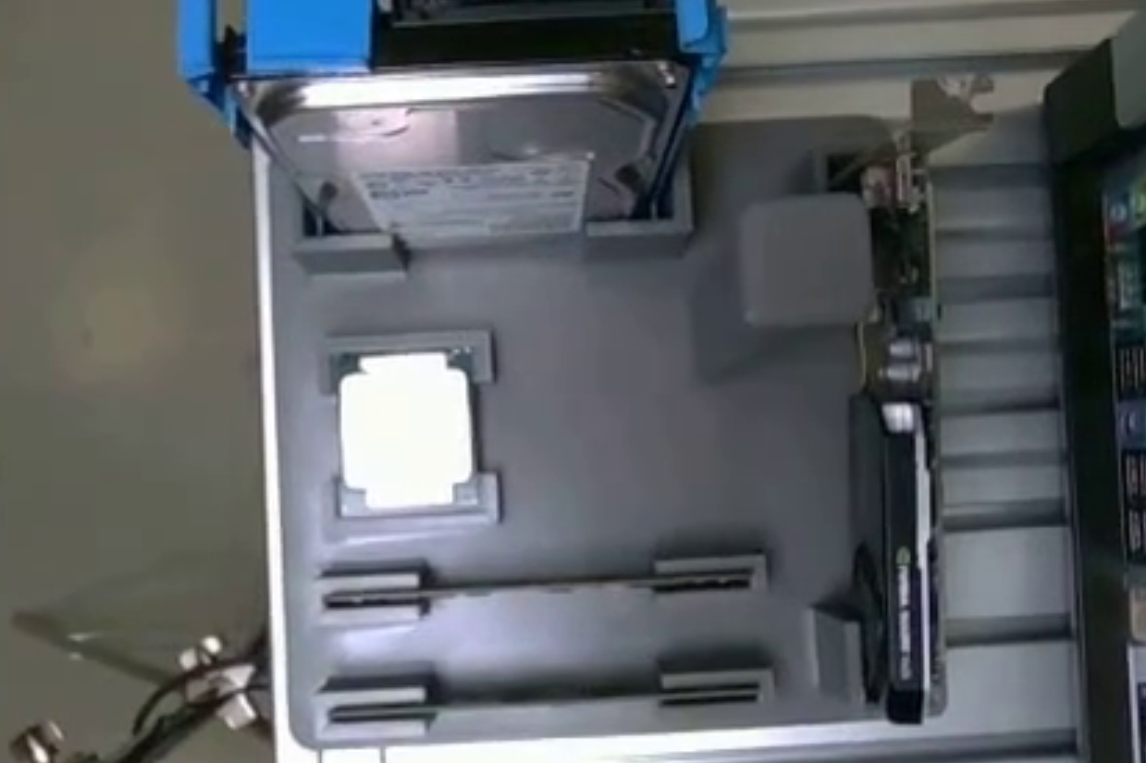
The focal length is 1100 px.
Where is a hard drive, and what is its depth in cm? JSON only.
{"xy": [434, 115], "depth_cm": 24.5}
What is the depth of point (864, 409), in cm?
31.5
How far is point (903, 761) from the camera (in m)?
0.37
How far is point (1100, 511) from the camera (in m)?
0.36
